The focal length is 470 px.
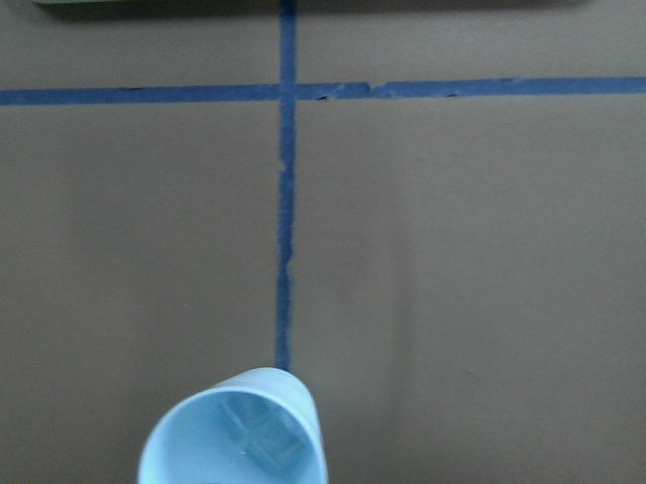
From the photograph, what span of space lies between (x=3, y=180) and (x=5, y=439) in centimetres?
15.7

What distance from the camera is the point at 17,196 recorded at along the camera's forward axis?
28.5 centimetres

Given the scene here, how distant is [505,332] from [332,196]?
12.7 centimetres

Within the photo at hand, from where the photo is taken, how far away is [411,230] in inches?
10.75

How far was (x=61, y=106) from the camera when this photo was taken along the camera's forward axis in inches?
11.25

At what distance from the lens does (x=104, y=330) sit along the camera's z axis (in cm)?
27.9

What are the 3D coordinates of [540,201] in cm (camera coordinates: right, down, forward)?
(12.5, -2.3, 27.0)

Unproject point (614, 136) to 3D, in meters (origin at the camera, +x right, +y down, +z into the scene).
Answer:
(0.168, -0.060, 0.269)

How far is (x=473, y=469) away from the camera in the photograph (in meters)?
0.266

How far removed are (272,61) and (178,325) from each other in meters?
0.168

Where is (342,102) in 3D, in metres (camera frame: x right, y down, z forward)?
(0.011, -0.082, 0.278)

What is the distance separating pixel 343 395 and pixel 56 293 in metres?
0.183

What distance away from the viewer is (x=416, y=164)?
0.900ft

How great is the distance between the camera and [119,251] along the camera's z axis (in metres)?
0.281

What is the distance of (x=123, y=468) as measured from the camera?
0.904ft

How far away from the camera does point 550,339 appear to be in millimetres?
267

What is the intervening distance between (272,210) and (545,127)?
16.7 cm

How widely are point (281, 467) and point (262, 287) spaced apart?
0.328ft
